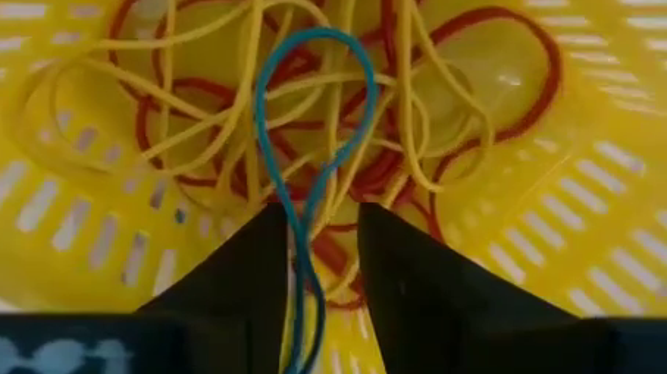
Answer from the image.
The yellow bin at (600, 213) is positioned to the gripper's right.
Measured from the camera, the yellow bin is 124 mm away.
